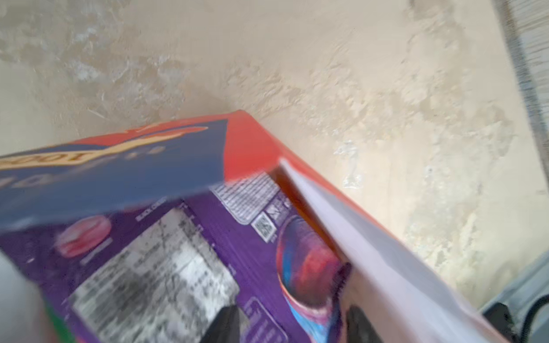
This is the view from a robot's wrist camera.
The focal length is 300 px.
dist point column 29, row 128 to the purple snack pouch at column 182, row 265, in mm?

248 millimetres

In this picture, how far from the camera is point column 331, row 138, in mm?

353 millimetres

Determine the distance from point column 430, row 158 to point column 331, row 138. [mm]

152 millimetres

